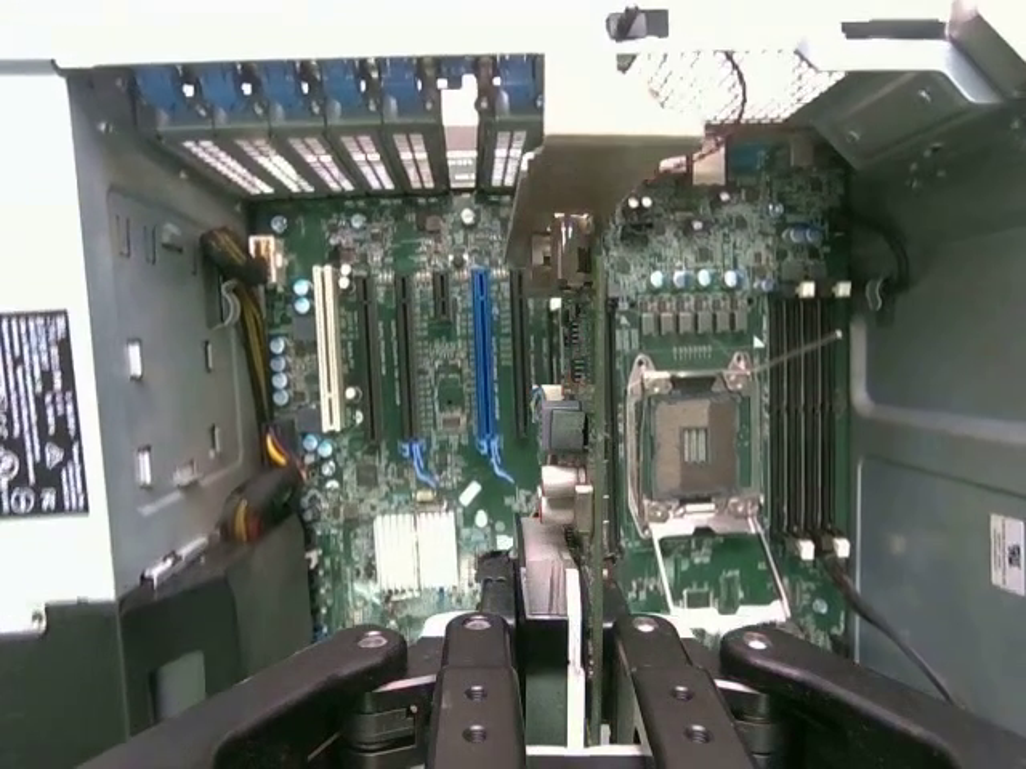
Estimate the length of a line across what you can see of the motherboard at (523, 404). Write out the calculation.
Real span ~ 31.9 cm
Edge pixels: (277, 415), (845, 390)
Span in the image = sqrt((845 - 277)**2 + (415 - 390)**2) = 569 px
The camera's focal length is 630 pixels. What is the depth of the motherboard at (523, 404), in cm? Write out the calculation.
Depth = focal length * real span / span in the image = 630 * 31.9 / 569 = 35.3 cm
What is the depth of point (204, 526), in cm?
26.8
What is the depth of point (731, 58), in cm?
22.3
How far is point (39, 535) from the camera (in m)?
0.197
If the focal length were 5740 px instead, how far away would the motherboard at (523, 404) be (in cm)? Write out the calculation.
Depth = focal length * real span / span in the image = 5740 * 31.9 / 569 = 321.8 cm
